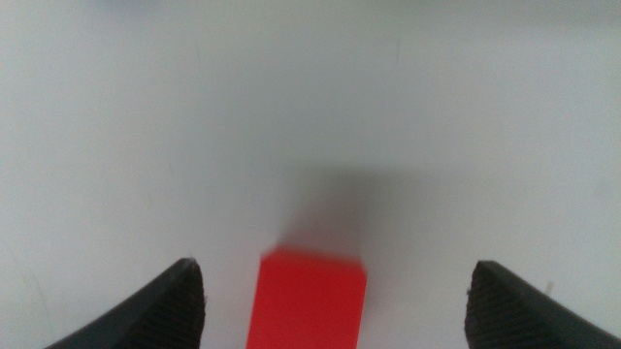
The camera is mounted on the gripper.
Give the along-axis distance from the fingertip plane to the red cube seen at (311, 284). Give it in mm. 76
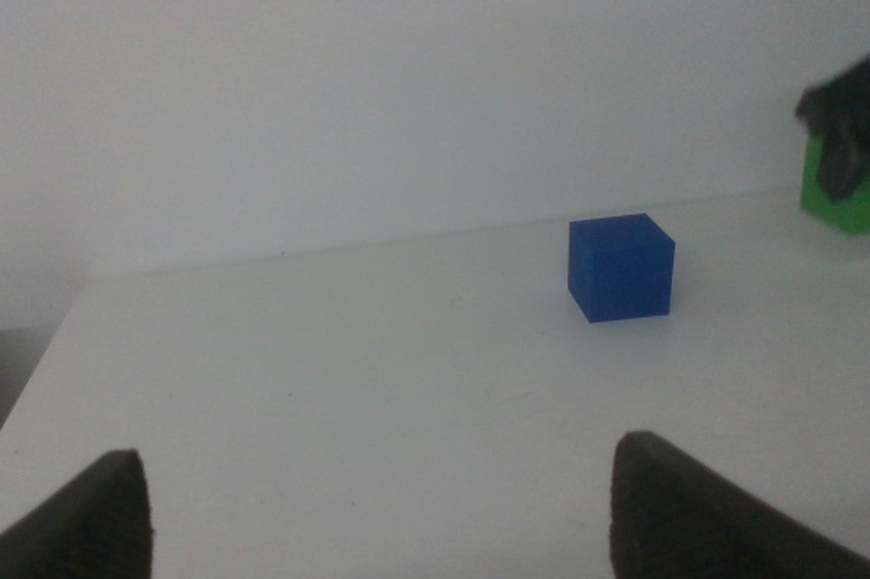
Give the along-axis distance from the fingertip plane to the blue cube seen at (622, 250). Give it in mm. 347
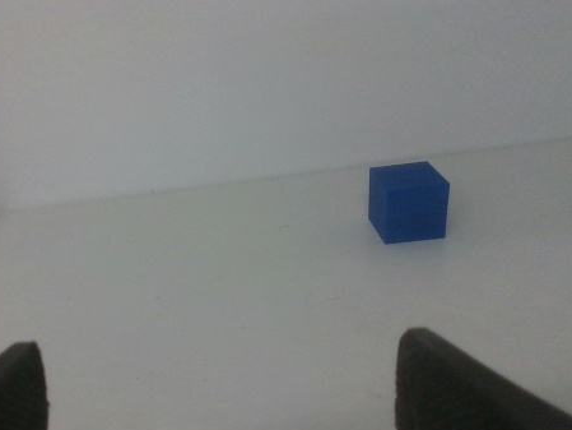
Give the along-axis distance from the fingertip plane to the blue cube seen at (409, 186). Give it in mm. 349
